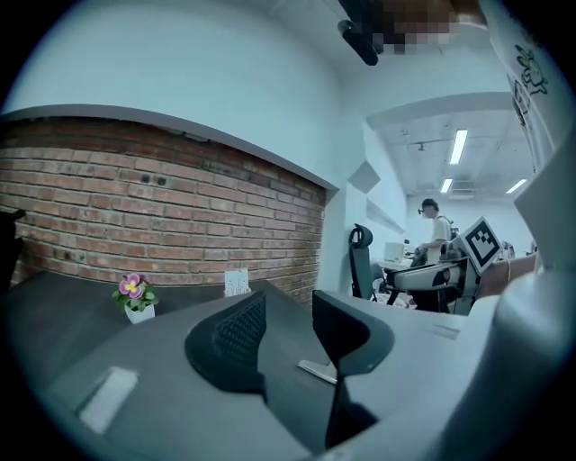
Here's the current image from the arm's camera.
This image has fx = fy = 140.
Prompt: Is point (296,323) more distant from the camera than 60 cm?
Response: no

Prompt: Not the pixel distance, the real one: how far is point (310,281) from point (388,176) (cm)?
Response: 233.7

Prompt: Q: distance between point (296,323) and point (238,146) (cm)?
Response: 75.1

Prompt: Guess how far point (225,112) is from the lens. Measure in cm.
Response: 43.5

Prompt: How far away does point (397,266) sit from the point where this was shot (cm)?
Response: 142.4

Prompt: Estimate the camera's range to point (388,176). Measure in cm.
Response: 204.1

